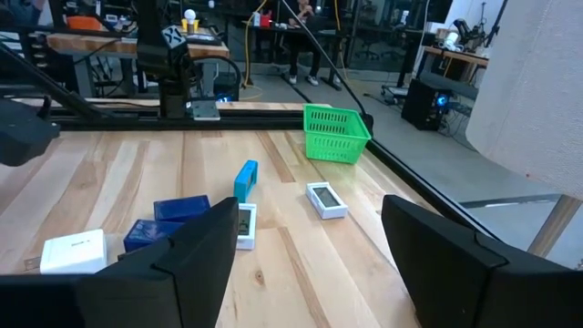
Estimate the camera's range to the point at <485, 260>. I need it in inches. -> 2.4 inches
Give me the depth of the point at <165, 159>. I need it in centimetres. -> 46.8 centimetres
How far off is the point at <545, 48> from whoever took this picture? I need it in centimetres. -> 14.7 centimetres
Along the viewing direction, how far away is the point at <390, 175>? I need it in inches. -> 20.0 inches
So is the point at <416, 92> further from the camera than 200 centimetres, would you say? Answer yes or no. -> yes
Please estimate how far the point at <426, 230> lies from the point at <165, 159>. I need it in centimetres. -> 45.6 centimetres
